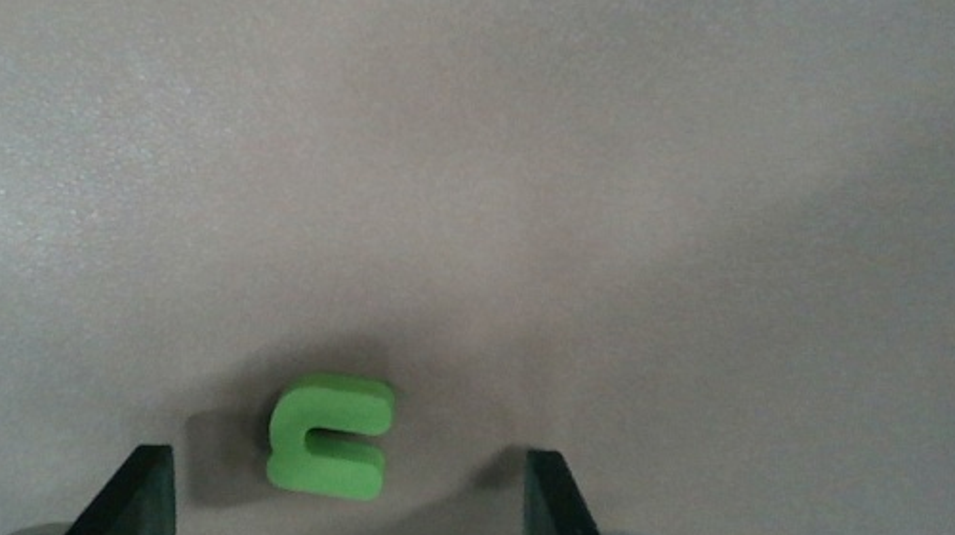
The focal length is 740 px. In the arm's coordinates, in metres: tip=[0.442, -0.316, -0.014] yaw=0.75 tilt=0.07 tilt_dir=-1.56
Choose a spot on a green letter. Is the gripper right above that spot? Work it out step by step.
Green letter: pixel (328, 438)
Where the gripper would land: (348, 496)
Gap right in the image ≈ -0.003 m
Gap up in the image ≈ 0.017 m
Image right, in the arm's axes = (cos(yaw), sin(yaw)) = (cos(0.75), sin(0.75)) = (0.732, 0.682)
Image up, in the arm's axes = (-sin(yaw), cos(yaw)) = (-0.682, 0.732)
Move = gap right × image right + gap up × image up = -0.003 × (0.732, 0.682) + 0.017 × (-0.682, 0.732) = (-0.014, 0.010) m
Target = tip + move = (0.442, -0.316) + (-0.014, 0.010) = (0.428, -0.306) m
Length of the move = √((-0.014)² + 0.010²) = 0.017 m
Lined up (within 0.02 m)? 0.017 < 0.02, so yes
